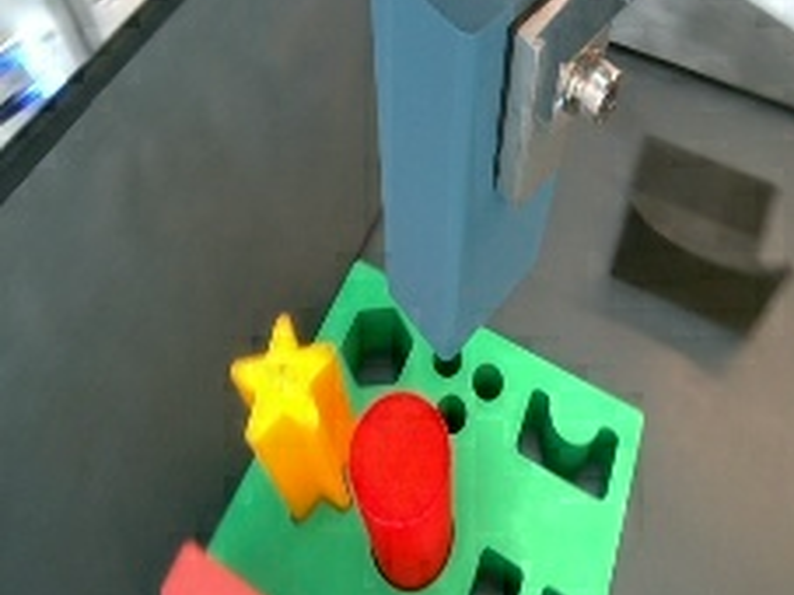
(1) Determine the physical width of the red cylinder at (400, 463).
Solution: Somewhere near 4.4 centimeters.
